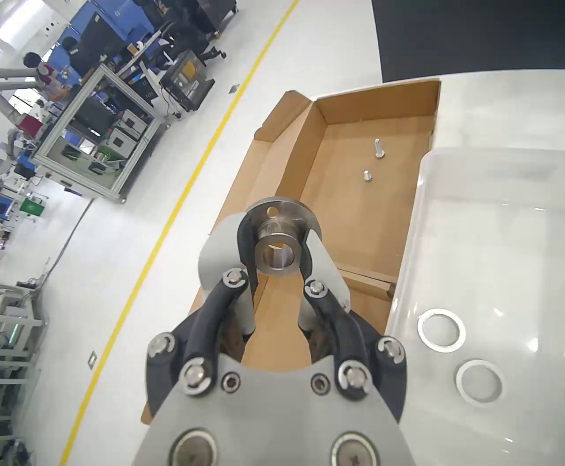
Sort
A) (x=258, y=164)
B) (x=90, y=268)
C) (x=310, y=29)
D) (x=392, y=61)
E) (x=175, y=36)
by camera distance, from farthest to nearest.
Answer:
(x=175, y=36), (x=90, y=268), (x=310, y=29), (x=392, y=61), (x=258, y=164)

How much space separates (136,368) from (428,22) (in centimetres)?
244.7

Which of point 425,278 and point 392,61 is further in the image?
point 392,61

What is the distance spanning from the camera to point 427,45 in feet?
2.45

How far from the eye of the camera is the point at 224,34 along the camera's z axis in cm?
312.5

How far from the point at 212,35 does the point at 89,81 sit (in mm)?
2309

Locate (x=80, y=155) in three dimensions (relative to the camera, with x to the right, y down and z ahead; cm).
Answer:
(-209.6, -86.1, 213.7)

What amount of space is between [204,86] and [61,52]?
1905mm

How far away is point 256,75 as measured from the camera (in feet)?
7.03

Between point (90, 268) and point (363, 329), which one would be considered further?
point (90, 268)

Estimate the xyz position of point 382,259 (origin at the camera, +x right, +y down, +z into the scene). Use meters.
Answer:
(0.157, 0.034, 0.307)

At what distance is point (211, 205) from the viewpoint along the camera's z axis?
1.69 m

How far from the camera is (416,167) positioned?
32.8cm

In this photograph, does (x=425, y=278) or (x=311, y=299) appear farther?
(x=425, y=278)

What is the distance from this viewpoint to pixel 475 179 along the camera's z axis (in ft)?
0.81

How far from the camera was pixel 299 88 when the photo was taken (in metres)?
1.72

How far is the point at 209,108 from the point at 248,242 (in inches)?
108.96

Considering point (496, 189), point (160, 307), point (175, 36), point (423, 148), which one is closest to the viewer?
point (496, 189)

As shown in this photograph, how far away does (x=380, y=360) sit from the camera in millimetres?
68

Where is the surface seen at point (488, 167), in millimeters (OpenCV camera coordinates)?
(239, -77, 221)

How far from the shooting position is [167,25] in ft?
7.84

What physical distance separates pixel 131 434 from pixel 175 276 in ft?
3.51

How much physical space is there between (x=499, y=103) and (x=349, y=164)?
0.25 meters
